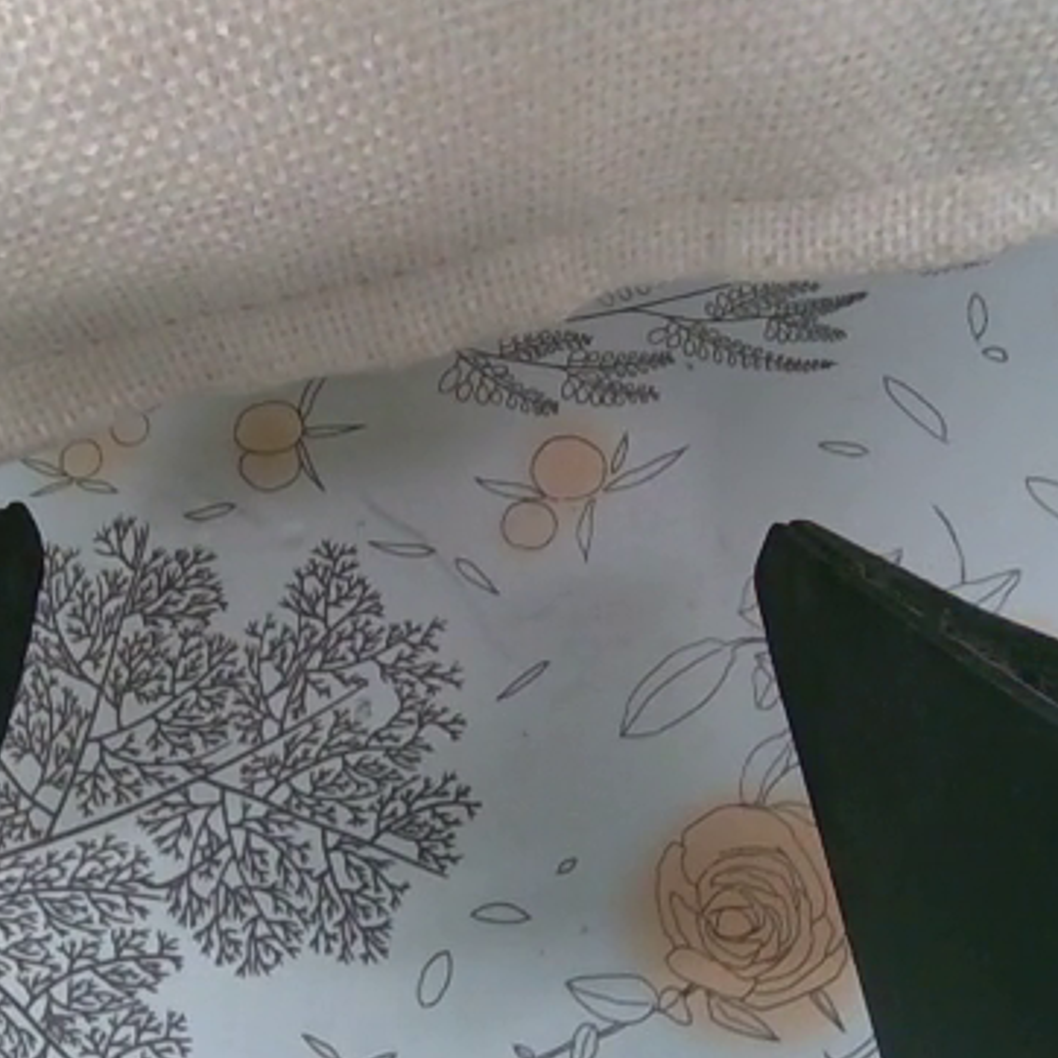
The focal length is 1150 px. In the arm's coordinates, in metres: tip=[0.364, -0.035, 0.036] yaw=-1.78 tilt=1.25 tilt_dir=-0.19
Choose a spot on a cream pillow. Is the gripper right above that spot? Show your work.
Cream pillow: pixel (349, 54)
Where the gripper would land: (409, 591)
Offset right in the picture ≈ 0.001 m
Offset up in the picture ≈ 0.023 m
Picture right, in the arm's axes = (cos(yaw), sin(yaw)) = (cos(-1.78), sin(-1.78)) = (-0.208, -0.978)
Picture up, in the arm's axes = (-sin(yaw), cos(yaw)) = (0.978, -0.208)
Move = offset right * picture right + offset up * picture up = 0.001 * (-0.208, -0.978) + 0.023 * (0.978, -0.208) = (0.022, -0.006) m
Target = tip + move = (0.364, -0.035) + (0.022, -0.006) = (0.386, -0.041) m
Length of the move = sqrt(0.022^2 + (-0.006)^2) = 0.023 m
Lined up (within 0.02 m)? 0.023 >= 0.02, so no
